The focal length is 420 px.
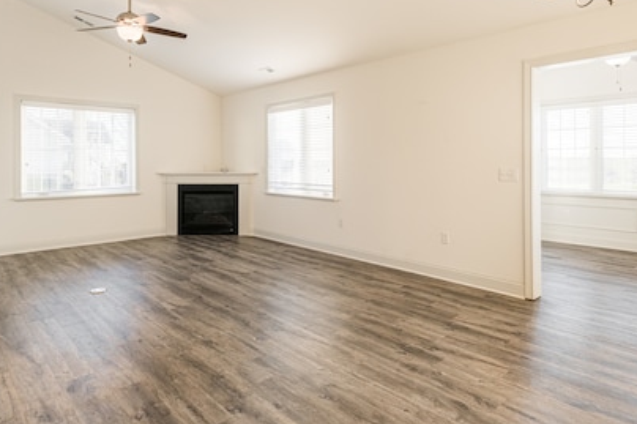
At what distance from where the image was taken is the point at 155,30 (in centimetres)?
419

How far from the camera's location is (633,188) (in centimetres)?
595

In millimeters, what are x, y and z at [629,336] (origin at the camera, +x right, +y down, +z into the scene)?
(2309, 903, 3185)

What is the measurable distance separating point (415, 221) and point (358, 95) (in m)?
1.81

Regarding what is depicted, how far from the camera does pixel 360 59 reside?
5168 millimetres

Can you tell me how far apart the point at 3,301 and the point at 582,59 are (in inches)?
223

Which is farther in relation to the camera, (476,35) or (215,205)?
(215,205)

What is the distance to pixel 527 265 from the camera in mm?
3950

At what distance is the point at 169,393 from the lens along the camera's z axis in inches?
100

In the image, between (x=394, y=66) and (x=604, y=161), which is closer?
(x=394, y=66)

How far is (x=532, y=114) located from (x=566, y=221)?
350 centimetres

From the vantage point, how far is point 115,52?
6618 mm

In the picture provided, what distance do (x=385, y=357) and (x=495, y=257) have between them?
6.24ft

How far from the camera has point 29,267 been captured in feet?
17.6

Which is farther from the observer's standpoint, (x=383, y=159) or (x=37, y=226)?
(x=37, y=226)

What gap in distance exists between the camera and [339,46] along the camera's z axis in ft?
16.0

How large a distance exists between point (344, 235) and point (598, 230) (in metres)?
3.82

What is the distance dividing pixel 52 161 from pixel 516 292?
21.1ft

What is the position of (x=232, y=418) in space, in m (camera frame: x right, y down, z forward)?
(-0.44, 1.04, 2.31)

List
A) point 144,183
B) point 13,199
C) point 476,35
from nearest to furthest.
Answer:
point 476,35 < point 13,199 < point 144,183

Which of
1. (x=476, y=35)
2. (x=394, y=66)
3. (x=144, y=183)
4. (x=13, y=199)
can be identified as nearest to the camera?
(x=476, y=35)

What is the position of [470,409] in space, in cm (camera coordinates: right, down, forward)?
(80, 102, 233)

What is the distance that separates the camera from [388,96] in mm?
5036
